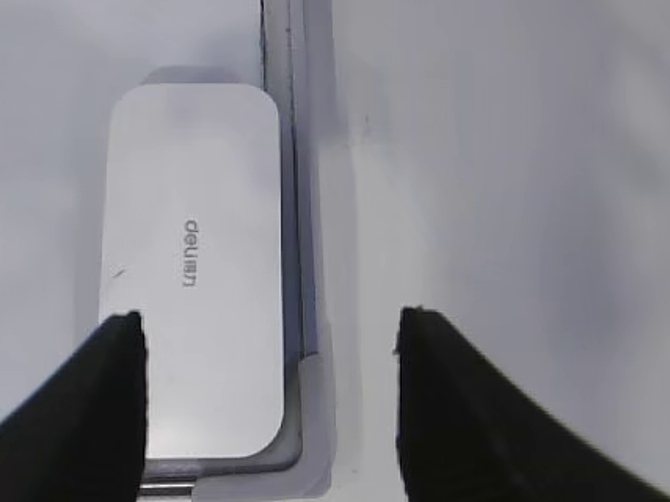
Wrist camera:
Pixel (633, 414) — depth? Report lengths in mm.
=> 298 mm
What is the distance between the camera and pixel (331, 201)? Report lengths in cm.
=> 30.5 cm
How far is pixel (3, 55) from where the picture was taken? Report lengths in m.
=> 0.301 m
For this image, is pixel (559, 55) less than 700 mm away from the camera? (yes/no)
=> yes
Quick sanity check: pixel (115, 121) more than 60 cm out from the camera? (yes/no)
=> no
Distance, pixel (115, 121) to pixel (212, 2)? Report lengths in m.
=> 0.077 m
